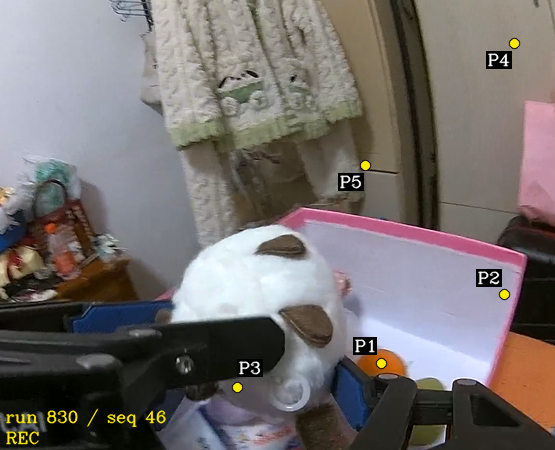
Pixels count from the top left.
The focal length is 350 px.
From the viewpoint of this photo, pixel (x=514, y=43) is 63.3 cm away.
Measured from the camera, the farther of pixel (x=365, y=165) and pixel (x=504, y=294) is pixel (x=365, y=165).
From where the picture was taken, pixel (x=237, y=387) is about 11.8 cm away.
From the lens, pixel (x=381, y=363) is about 22.0 cm away.
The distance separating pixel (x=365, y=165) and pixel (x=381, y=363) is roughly 105.1 cm.
